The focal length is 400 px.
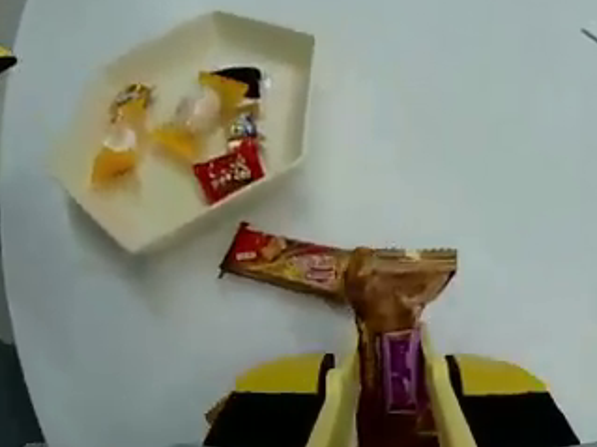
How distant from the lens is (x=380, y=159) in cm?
25.1

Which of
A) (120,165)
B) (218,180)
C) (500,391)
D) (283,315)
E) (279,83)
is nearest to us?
(500,391)

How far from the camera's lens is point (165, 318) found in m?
0.231

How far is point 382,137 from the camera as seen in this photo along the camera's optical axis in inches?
10.20

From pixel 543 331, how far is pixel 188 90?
0.308 meters

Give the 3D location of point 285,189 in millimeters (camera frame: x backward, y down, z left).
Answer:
(-255, -21, 9)

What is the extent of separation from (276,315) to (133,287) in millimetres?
100

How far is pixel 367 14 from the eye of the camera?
0.327m

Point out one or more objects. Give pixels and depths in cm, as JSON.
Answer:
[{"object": "white table", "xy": [586, 193], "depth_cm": 20.9}, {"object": "tray", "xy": [101, 216], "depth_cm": 24.8}]

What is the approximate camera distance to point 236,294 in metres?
0.229

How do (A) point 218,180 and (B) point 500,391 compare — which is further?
(A) point 218,180

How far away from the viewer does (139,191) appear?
10.71 inches

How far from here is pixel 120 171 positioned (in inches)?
10.58

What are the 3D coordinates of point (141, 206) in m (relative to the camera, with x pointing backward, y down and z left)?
(-0.266, -0.009, 0.112)

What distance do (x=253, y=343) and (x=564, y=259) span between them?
0.615 feet

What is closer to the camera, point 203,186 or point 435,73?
point 203,186

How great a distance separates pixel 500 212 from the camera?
218 millimetres

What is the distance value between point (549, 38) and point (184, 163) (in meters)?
0.332
